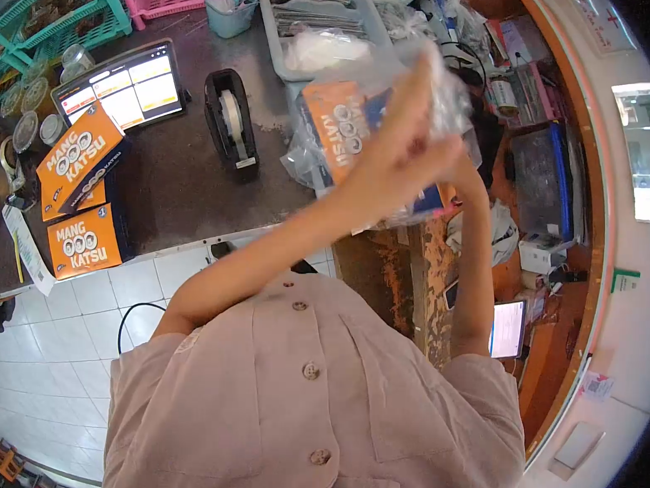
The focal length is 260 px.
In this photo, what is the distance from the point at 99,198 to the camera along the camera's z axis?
0.305 metres

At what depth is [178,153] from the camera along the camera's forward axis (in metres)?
0.404

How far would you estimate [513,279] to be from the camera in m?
0.836

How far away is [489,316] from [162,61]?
2.157 feet

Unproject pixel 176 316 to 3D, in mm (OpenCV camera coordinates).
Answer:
(-155, 79, 233)

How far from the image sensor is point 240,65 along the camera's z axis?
0.438m

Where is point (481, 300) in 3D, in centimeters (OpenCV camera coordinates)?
(22.6, 8.0, 31.1)

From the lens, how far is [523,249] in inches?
31.75

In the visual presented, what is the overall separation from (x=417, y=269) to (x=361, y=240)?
2.142 feet

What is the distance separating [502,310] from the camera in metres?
0.717

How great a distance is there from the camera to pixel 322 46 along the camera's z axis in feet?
1.326

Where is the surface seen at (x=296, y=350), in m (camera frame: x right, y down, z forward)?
(-0.021, 0.085, 0.193)

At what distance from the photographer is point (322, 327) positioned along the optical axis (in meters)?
0.221

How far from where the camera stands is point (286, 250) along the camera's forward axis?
0.212m
